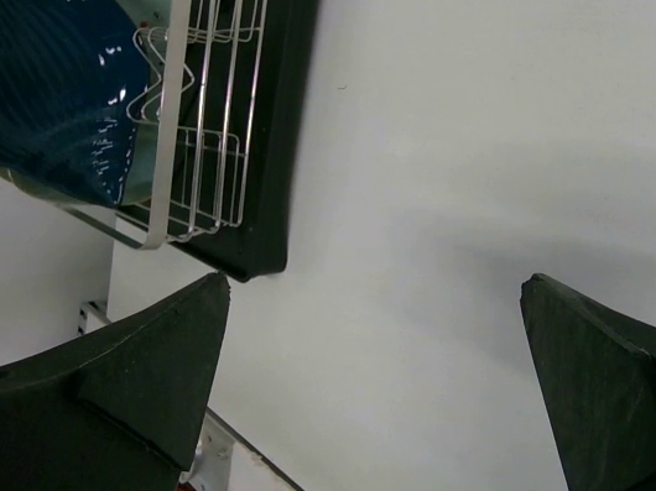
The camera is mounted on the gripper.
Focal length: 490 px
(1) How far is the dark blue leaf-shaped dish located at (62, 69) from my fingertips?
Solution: 376 mm.
